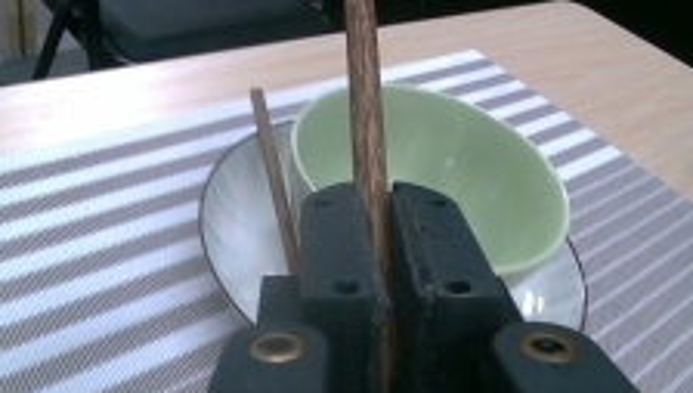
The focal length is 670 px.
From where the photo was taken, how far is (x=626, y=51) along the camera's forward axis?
2.099 feet

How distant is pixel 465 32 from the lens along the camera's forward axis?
58.4cm

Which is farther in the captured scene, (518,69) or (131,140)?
(518,69)

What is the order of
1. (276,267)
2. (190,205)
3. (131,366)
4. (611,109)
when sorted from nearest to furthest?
(131,366) → (276,267) → (190,205) → (611,109)

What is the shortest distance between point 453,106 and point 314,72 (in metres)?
0.161

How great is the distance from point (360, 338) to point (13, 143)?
0.324 m

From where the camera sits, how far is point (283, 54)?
477 millimetres

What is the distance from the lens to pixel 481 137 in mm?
332

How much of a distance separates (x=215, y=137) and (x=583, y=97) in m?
0.310

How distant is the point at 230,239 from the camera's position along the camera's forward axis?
12.09 inches

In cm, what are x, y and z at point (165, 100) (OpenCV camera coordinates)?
(-11.0, -5.8, 40.0)

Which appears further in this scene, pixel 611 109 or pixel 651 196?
pixel 611 109

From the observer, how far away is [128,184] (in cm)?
33.7

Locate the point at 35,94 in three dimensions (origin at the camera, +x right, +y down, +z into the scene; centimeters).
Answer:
(-17.9, -5.9, 37.5)

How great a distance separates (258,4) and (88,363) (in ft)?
2.866

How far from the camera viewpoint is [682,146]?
519mm

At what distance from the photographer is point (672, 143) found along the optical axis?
0.518 m
